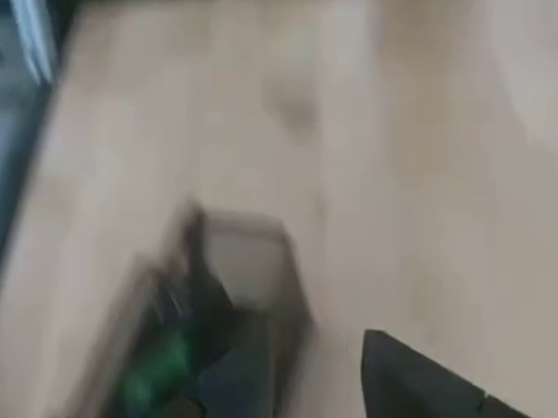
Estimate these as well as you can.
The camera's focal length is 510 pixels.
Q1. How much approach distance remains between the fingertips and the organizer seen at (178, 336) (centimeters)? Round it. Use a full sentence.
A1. The forward distance from the fingertips along the tool axis to the organizer seen at (178, 336) is 18 centimeters.

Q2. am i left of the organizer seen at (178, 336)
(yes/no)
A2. no

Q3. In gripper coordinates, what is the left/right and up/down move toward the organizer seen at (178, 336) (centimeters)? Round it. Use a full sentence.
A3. To center the organizer seen at (178, 336) on the tool axis, the gripper moves 7 centimeters left and 8 centimeters down.

